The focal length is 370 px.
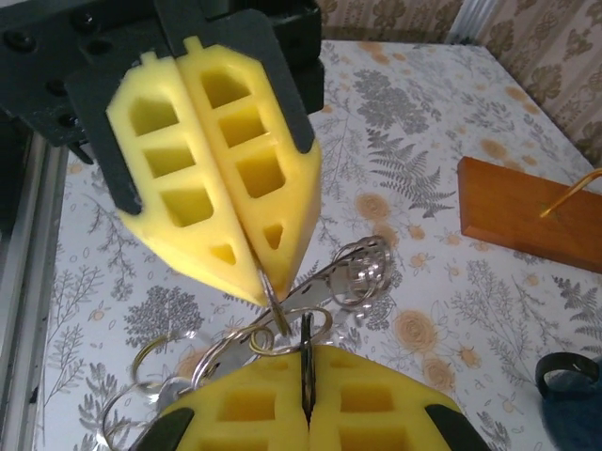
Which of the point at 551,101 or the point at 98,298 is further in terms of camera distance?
the point at 551,101

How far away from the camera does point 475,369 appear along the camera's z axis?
0.332 meters

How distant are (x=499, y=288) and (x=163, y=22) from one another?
0.403 meters

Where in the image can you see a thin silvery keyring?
[270, 293]

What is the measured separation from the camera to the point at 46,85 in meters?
0.102

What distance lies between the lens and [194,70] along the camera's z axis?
0.294ft

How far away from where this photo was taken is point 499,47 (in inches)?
27.72

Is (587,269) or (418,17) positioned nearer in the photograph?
(587,269)

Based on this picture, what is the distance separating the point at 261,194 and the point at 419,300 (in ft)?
1.003

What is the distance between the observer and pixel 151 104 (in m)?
0.090

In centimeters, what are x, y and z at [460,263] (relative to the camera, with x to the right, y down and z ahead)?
(17.1, 4.2, 39.9)

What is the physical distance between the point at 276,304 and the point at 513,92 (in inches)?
27.80

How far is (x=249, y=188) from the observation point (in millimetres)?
96

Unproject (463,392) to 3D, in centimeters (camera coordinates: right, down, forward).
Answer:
(14.0, 14.6, 31.8)

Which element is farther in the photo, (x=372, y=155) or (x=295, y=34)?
(x=372, y=155)

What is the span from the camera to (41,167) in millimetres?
382

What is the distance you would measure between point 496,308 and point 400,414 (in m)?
0.364

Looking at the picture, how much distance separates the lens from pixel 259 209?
0.288 feet
